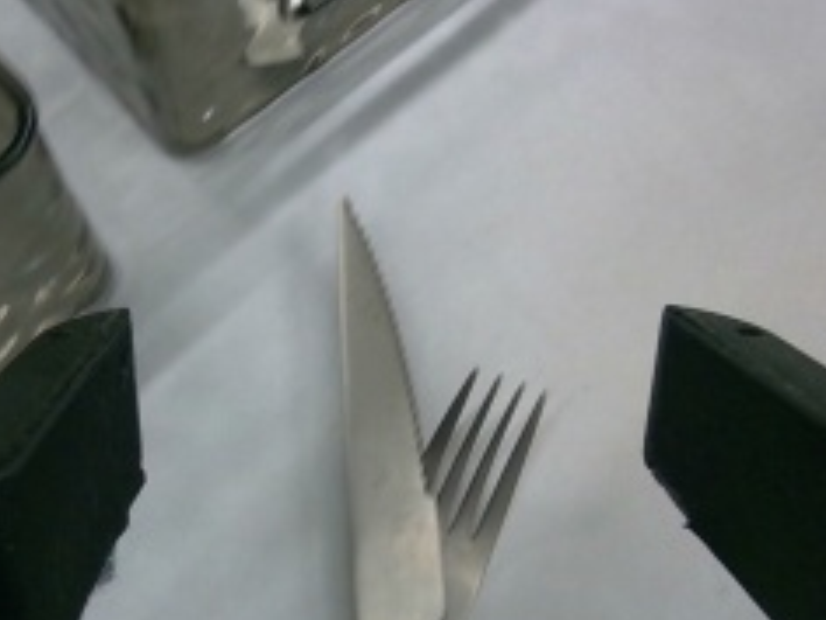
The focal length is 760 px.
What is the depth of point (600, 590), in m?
0.179
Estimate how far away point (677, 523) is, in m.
0.184
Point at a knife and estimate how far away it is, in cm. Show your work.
Position in the image: (376, 460)
Opposite edges: (349, 464), (419, 459)
Size in pixels = sqrt((419 - 349)^2 + (464 - 459)^2) = 70 px
Real size ≈ 1.6 cm
Depth = focal length * real size / size in pixels = 760 * 1.6 / 70 = 17.4 cm
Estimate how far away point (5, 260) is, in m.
0.140
